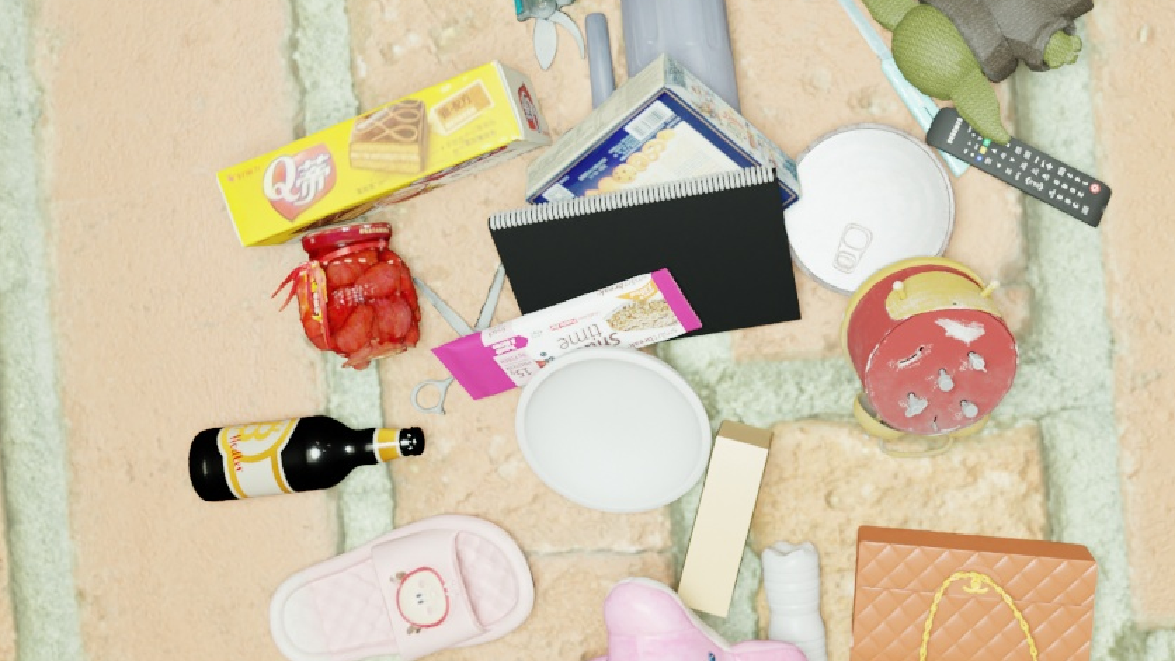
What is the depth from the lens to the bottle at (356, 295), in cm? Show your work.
Edge pixels: (308, 235), (365, 367)
True size across the line of sight ≈ 11.2 cm
Apparent size = √((365 - 308)² + (367 - 235)²) = 144 px
Focal length ≈ 1290 px
Depth = focal length × true size / apparent size = 1290 × 11.2 / 144 = 100.3 cm
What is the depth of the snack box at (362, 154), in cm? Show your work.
Edge pixels: (231, 215), (536, 97)
True size across the line of sight ≈ 24.9 cm
Apparent size = √((536 - 231)² + (215 - 97)²) = 327 px
Depth = focal length × true size / apparent size = 1290 × 24.9 / 327 = 98.2 cm
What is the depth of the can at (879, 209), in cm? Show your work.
Edge pixels: (784, 213), (955, 213)
True size across the line of sight ≈ 12.9 cm
Apparent size = 955 - 784 = 171 px
Depth = focal length × true size / apparent size = 1290 × 12.9 / 171 = 97.3 cm
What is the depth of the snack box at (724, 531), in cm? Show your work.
Edge pixels: (745, 424), (699, 612)
True size across the line of sight ≈ 14.6 cm
Apparent size = √((745 - 699)² + (612 - 424)²) = 194 px
Depth = focal length × true size / apparent size = 1290 × 14.6 / 194 = 97.1 cm
